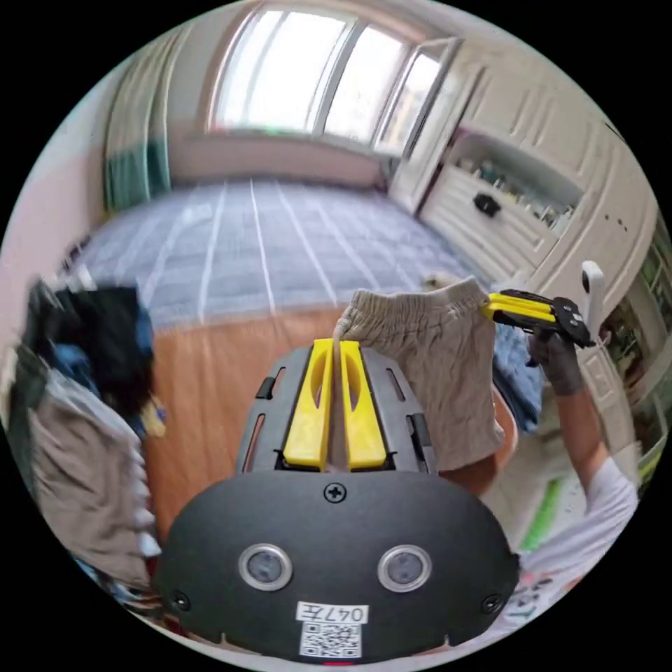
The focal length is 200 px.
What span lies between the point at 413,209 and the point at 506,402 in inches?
151.96

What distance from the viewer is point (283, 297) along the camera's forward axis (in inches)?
50.09

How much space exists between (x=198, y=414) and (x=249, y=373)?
318mm

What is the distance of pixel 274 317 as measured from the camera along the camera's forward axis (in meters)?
1.157

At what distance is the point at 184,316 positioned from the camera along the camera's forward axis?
942 mm

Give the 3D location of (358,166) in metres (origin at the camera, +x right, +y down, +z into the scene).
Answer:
(0.438, -3.872, 3.370)

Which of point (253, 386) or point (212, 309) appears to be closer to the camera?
point (253, 386)

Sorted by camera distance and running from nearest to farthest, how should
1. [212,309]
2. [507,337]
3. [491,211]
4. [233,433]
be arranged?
1. [233,433]
2. [212,309]
3. [507,337]
4. [491,211]

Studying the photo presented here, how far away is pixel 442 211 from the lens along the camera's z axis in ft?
9.659

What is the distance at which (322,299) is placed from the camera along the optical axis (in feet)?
4.538

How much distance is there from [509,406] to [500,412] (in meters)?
0.178

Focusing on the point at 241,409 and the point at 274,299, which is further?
the point at 274,299

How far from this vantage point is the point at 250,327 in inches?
41.88

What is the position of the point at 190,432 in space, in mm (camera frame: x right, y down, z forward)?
(-639, 397, 648)

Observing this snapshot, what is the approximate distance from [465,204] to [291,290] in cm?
343.1

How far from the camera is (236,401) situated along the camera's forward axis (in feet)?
2.658

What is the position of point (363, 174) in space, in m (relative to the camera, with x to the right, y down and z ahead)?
(0.564, -3.813, 3.562)

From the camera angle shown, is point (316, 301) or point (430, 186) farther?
point (430, 186)

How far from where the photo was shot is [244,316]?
3.575ft

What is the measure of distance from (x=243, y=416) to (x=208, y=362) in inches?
13.25

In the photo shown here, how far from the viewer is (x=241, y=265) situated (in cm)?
133.8

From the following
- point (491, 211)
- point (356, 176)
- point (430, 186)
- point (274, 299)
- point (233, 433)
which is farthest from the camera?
point (356, 176)

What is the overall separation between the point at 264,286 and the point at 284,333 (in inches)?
16.61
